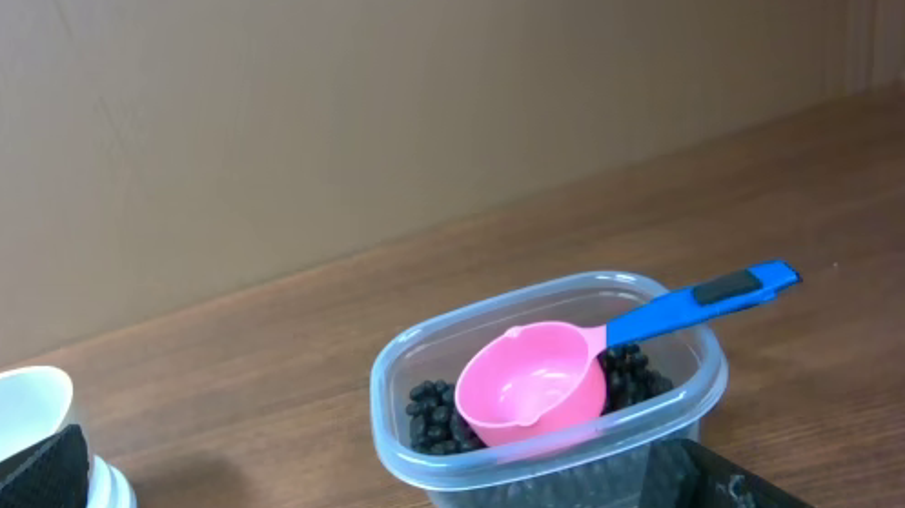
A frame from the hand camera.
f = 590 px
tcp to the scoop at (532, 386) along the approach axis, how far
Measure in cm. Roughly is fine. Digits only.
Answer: 18
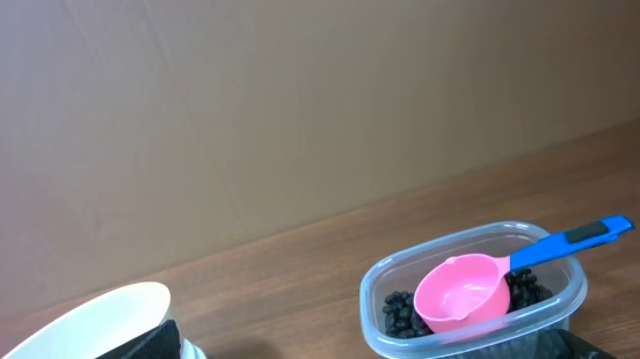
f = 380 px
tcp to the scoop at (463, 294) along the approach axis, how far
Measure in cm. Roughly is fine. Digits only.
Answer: 18
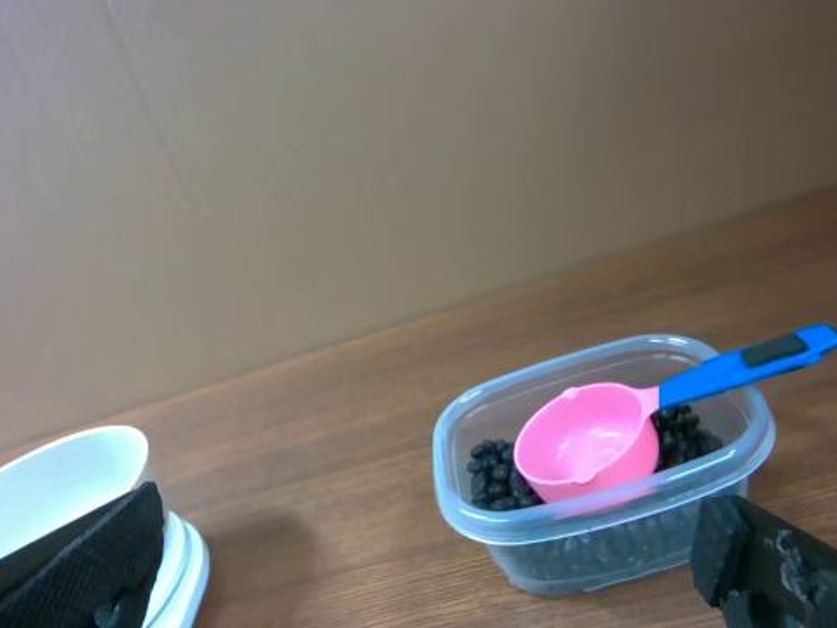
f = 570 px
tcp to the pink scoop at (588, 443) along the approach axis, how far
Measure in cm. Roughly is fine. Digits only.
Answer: 18
